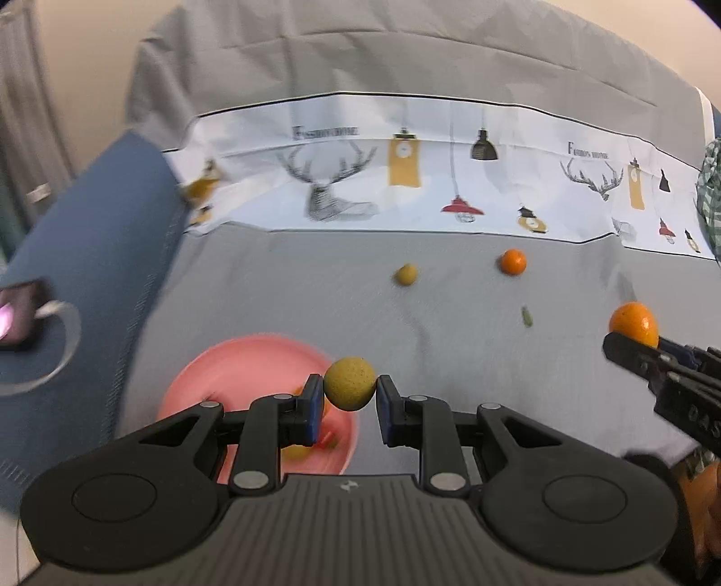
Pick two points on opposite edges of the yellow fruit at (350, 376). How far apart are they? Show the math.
Physical span: about 2.3 cm
Edge pixels: (350, 356), (350, 410)
Span in the image = 410 - 356 = 54 px
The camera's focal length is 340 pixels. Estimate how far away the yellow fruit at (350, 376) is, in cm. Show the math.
Depth = focal length * physical span / span in the image = 340 * 2.3 / 54 = 14.5 cm
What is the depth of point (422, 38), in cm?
46.5
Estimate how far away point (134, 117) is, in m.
0.484
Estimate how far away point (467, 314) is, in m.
0.415
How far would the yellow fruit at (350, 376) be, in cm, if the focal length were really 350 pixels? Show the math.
Depth = focal length * physical span / span in the image = 350 * 2.3 / 54 = 14.9 cm
